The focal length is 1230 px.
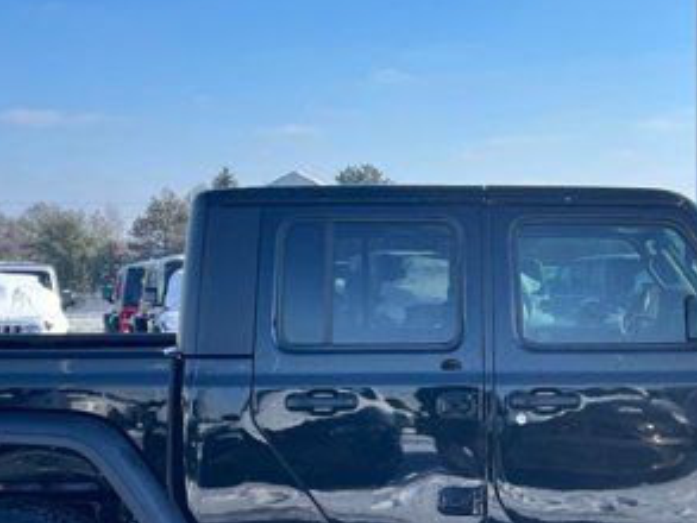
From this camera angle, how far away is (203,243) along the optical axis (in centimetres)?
467

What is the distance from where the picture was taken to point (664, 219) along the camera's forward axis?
4.58 meters

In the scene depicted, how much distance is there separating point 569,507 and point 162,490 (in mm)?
1453

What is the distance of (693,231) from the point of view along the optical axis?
4572mm

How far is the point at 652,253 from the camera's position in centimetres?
459

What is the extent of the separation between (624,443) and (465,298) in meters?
0.78

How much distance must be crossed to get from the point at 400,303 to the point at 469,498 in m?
0.75

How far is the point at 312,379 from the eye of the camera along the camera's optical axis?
14.6 feet

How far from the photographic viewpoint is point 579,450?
4.37m

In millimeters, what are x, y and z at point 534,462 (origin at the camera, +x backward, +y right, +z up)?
(-4382, 666, -721)

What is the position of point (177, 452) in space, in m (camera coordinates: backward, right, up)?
(-4.47, -0.61, -0.68)

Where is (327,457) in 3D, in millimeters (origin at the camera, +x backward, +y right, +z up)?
(-4421, -73, -700)

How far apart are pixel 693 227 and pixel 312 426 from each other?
1612 millimetres

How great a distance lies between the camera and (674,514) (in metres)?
4.36

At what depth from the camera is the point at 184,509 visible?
177 inches

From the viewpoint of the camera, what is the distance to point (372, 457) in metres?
4.41

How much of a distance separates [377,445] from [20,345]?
160 centimetres

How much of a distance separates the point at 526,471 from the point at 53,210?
5446 centimetres
